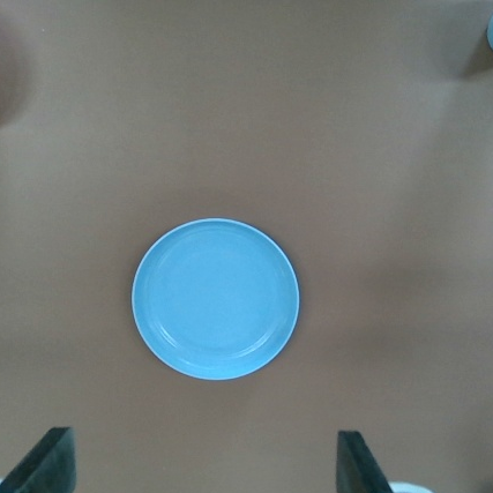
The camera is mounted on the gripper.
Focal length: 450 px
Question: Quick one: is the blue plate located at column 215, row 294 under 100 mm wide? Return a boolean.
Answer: False

